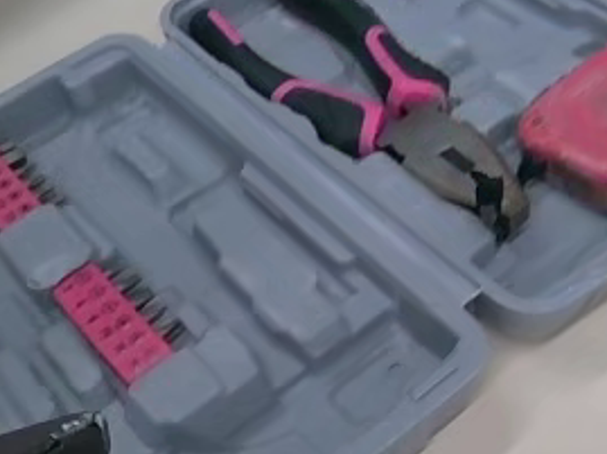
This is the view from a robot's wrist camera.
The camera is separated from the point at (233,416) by 9.3 inches.
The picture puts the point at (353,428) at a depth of 9.3 inches.
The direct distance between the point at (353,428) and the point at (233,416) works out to 1.3 inches.
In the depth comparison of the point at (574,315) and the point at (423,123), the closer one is the point at (574,315).
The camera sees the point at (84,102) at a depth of 13.2 inches.
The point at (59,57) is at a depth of 14.8 inches.
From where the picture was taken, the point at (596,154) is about 10.8 inches away.
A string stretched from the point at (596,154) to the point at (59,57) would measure 8.7 inches.
